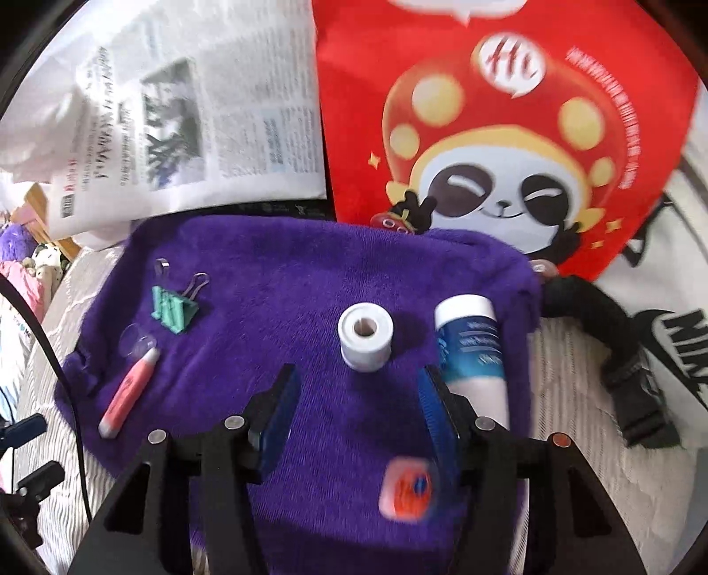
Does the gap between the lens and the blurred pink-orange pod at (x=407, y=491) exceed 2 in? Yes.
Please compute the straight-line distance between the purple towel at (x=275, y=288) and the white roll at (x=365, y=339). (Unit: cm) Straight line: 8.7 cm.
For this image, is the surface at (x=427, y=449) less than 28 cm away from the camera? Yes.
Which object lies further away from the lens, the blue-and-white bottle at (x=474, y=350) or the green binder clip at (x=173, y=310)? The green binder clip is the more distant one.
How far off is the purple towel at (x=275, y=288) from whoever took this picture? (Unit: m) It's 0.190 m away.
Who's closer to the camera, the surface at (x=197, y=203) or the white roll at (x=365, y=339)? The white roll at (x=365, y=339) sits closer.
